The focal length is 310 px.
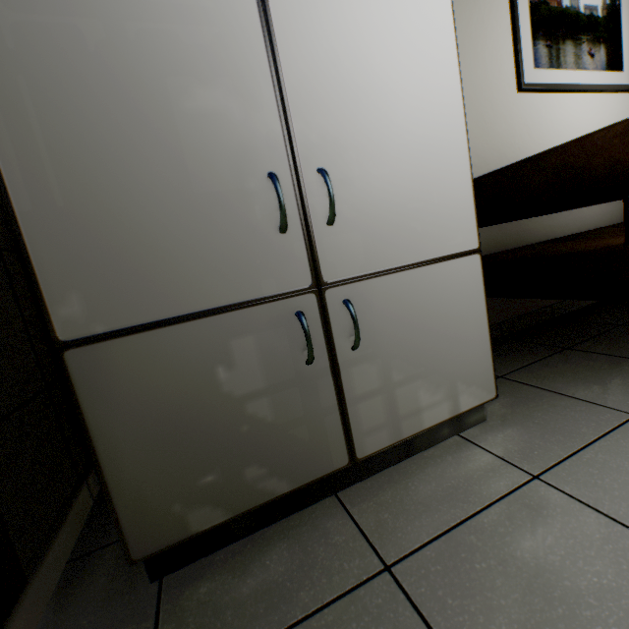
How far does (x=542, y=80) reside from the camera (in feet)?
6.61

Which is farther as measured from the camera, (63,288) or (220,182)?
(220,182)

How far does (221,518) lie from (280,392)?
35 centimetres

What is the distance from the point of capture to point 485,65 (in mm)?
1852

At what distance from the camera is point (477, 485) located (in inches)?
35.4

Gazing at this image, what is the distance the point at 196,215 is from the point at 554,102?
259 cm

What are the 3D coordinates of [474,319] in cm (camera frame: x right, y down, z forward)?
(54, 2, 107)

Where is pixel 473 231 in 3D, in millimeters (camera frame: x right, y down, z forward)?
(524, -274, 1038)

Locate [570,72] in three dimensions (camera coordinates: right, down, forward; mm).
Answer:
(1714, -1622, 2105)

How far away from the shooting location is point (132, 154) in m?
0.67

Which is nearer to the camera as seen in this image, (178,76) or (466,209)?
(178,76)

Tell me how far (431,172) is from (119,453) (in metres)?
1.12

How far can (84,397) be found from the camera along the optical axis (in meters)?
0.67

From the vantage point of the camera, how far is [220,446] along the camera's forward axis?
0.79 meters

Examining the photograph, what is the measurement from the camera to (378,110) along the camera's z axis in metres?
0.88

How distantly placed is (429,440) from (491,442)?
0.20m

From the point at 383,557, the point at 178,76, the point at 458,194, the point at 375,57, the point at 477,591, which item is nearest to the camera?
the point at 477,591

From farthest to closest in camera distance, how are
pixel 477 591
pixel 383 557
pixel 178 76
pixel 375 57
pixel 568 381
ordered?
pixel 568 381 → pixel 375 57 → pixel 383 557 → pixel 178 76 → pixel 477 591

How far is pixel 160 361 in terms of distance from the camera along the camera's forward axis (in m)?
0.72

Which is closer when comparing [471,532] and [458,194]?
[471,532]

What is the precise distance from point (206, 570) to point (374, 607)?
43cm

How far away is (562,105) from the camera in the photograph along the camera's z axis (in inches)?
83.4

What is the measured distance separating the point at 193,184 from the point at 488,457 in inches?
45.5
